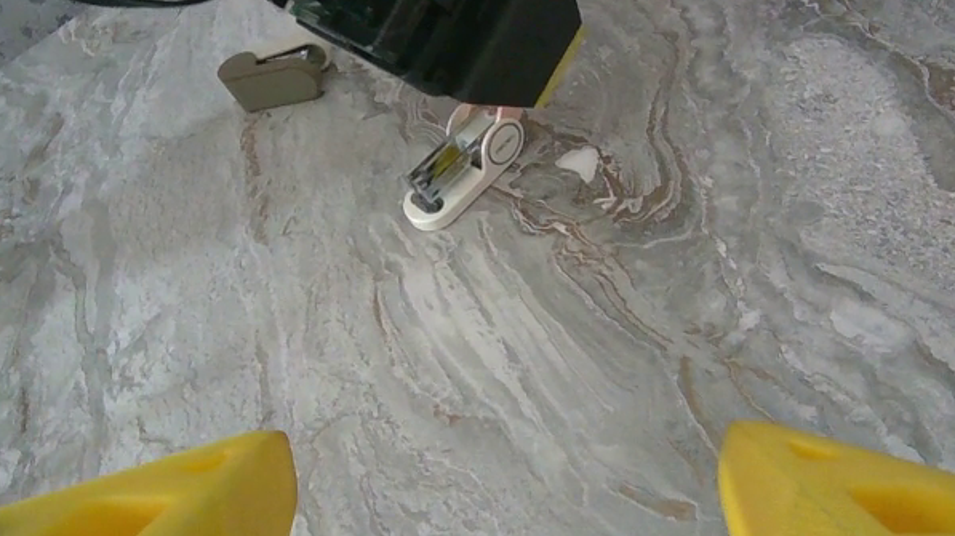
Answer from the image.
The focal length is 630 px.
the pink-capped stapler @ (x=461, y=175) forward offset from the jaw tips along the gripper's axis	0.201 m
lateral correction for the pink-capped stapler @ (x=461, y=175)	left: 0.018 m
